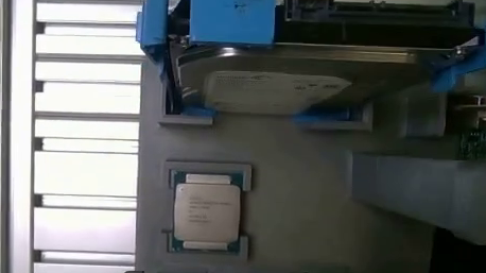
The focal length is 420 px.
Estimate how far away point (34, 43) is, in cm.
28.8
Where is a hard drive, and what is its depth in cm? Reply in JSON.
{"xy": [311, 82], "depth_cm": 17.4}
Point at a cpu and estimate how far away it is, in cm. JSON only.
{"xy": [208, 208], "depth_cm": 27.1}
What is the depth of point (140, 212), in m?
0.286
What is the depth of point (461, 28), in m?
0.131
